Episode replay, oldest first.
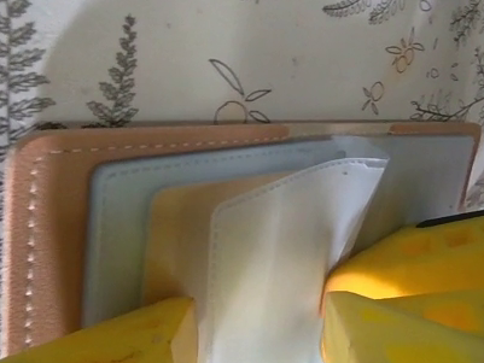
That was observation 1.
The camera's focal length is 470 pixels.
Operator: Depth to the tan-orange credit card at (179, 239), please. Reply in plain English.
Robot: The depth of the tan-orange credit card at (179, 239) is 0.093 m.
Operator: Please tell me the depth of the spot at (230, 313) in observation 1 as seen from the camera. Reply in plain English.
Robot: Measured from the camera, the spot at (230, 313) in observation 1 is 0.108 m away.
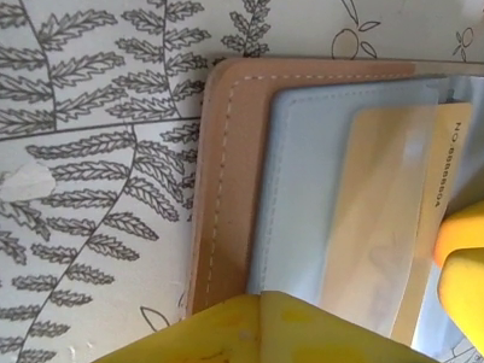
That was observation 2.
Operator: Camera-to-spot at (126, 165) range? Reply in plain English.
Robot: The spot at (126, 165) appears at a camera distance of 0.077 m.
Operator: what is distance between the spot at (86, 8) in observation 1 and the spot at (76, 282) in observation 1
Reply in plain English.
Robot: Taking depth into account, the spot at (86, 8) in observation 1 and the spot at (76, 282) in observation 1 are 0.046 m apart.
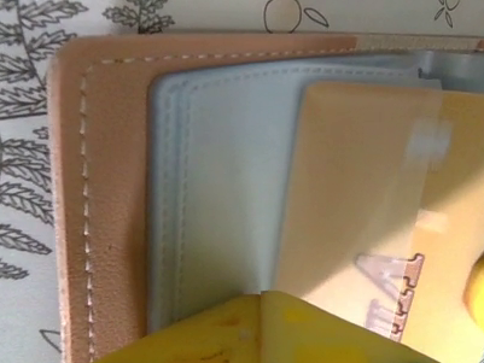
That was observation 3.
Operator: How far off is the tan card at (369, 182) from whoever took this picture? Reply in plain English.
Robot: Along the camera's viewing axis, the tan card at (369, 182) is 0.090 m out.
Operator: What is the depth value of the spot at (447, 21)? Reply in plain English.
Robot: Relative to the camera, the spot at (447, 21) sits at a depth of 0.110 m.
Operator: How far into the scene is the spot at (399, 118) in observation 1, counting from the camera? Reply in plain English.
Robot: The estimated depth of the spot at (399, 118) in observation 1 from the camera is 0.142 m.
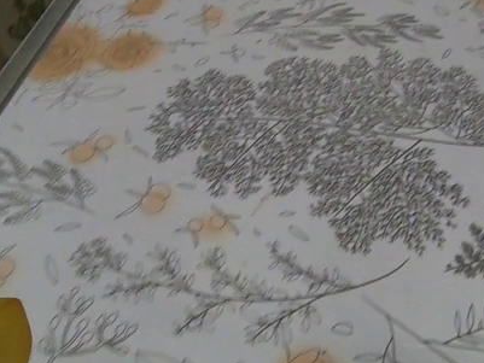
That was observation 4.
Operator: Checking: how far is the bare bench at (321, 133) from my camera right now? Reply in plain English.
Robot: Relative to the camera, the bare bench at (321, 133) sits at a depth of 0.210 m.
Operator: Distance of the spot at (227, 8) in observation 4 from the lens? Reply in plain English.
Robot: Looking through the camera, the spot at (227, 8) in observation 4 is about 0.265 m away.
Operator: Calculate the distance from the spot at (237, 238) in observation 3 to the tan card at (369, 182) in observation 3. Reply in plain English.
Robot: The vector from the spot at (237, 238) in observation 3 to the tan card at (369, 182) in observation 3 has a length of 0.027 m.
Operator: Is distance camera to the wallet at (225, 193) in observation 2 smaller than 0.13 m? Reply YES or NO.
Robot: YES
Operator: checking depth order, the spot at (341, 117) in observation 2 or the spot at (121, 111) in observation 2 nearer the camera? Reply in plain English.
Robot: For the spot at (341, 117) in observation 2 versus the spot at (121, 111) in observation 2, closer to the camera is the spot at (121, 111) in observation 2.
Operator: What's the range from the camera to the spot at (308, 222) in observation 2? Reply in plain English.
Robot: The camera is separated from the spot at (308, 222) in observation 2 by 0.101 m.
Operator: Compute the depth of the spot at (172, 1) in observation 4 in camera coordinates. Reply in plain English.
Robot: Judging by eye, the spot at (172, 1) in observation 4 is 0.277 m from the camera.
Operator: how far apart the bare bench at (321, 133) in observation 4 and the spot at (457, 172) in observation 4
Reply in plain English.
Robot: From the bare bench at (321, 133) in observation 4 to the spot at (457, 172) in observation 4 it is 0.059 m.
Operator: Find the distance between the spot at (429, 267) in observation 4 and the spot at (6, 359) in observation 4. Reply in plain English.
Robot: A string stretched from the spot at (429, 267) in observation 4 to the spot at (6, 359) in observation 4 would measure 0.138 m.
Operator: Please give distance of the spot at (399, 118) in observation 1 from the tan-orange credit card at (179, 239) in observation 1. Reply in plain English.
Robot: In the real scene, the spot at (399, 118) in observation 1 and the tan-orange credit card at (179, 239) in observation 1 are separated by 0.083 m, point to point.
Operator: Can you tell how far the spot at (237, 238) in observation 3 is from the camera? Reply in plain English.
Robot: The spot at (237, 238) in observation 3 sits 0.087 m from the camera.
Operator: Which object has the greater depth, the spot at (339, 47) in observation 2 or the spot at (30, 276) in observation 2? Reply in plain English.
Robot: Given the spot at (339, 47) in observation 2 and the spot at (30, 276) in observation 2, the farther one from the lens is the spot at (339, 47) in observation 2.
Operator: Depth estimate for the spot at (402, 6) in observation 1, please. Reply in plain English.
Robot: The camera sees the spot at (402, 6) in observation 1 at a depth of 0.127 m.
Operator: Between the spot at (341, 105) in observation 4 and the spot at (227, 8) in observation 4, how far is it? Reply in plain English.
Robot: Measured in 3D, the distance from the spot at (227, 8) in observation 4 to the spot at (341, 105) in observation 4 is 0.098 m.
